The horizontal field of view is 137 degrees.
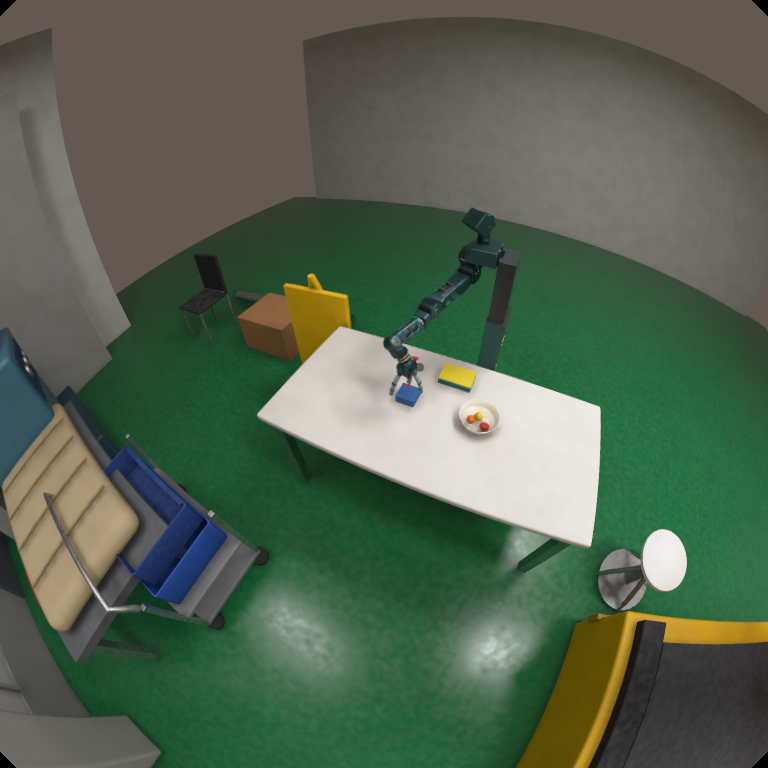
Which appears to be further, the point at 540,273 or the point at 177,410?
the point at 540,273

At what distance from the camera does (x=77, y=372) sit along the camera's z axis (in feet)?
8.972

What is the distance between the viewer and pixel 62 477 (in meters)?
1.112

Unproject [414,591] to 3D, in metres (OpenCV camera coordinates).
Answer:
(0.176, 1.200, 1.582)

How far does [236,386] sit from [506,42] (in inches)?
304.52

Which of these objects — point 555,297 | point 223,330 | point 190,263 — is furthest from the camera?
point 190,263

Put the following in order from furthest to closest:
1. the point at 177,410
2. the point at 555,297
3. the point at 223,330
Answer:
the point at 555,297, the point at 223,330, the point at 177,410

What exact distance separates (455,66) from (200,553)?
27.251 ft

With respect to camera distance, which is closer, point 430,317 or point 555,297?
point 430,317

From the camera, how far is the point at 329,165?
7.062m

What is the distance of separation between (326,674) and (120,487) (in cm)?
152.4

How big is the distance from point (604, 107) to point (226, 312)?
7686 millimetres

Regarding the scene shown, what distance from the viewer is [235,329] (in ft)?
11.256

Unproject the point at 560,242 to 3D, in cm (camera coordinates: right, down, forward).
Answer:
(362.6, -290.7, 545.5)

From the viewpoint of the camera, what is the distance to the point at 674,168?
3424 millimetres

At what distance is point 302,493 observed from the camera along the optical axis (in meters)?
2.049

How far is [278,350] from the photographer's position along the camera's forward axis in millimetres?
2961

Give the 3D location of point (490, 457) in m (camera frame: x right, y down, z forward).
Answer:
(0.477, 0.329, 1.358)

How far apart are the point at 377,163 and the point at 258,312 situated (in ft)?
19.733

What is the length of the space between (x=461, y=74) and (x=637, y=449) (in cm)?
729.0

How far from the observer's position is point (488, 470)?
1.312 meters

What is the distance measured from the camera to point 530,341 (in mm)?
3139

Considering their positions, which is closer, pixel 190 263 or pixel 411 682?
pixel 411 682
